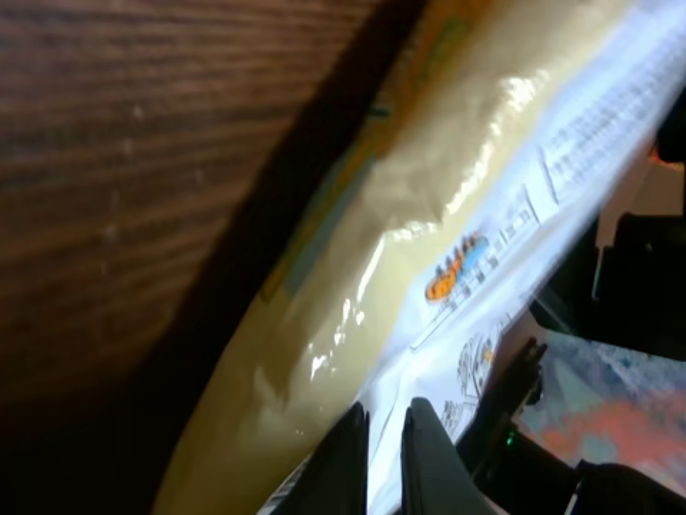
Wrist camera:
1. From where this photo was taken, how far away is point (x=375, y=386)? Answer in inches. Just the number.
3.4
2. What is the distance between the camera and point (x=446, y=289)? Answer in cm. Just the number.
9.0
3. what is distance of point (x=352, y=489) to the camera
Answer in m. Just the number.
0.061
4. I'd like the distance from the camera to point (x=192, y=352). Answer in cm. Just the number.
8.8
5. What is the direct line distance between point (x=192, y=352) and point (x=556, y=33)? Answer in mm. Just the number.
86
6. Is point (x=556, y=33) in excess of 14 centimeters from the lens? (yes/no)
No
